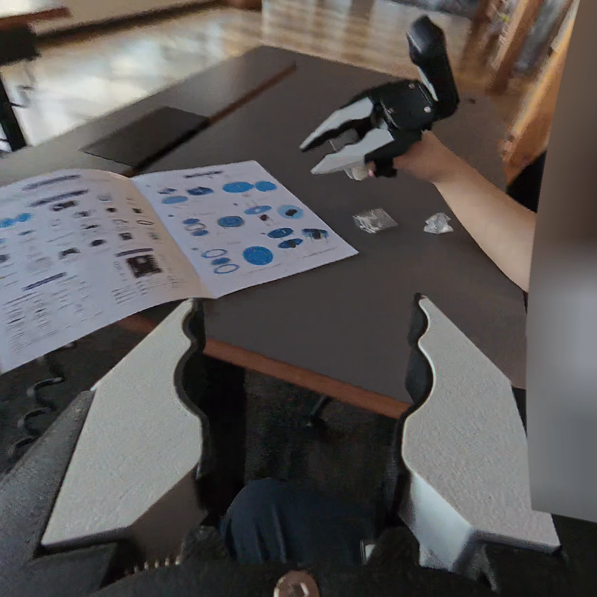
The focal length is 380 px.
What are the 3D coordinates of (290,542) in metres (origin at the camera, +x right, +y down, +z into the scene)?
(-0.010, 0.306, 0.444)

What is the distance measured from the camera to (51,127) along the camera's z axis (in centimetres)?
243.6

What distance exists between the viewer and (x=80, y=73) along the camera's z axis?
3199 mm

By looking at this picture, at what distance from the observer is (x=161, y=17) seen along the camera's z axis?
16.296ft

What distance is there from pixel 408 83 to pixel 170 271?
36.4 cm

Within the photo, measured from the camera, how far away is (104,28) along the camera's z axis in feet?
13.855

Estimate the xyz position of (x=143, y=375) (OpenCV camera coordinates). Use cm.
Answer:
(-3.8, 2.0, 9.4)

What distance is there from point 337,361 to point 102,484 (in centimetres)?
32.6

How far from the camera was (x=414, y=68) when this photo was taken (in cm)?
486.1

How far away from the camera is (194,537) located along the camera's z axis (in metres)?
0.057

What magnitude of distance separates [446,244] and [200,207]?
0.366 metres

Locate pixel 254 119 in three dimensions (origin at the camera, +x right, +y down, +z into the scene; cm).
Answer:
(-8.8, -36.3, 83.0)

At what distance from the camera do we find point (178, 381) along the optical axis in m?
0.092

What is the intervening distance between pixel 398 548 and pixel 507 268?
1.781ft

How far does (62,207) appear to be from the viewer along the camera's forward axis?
0.482m

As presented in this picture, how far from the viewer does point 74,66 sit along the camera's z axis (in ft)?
10.773
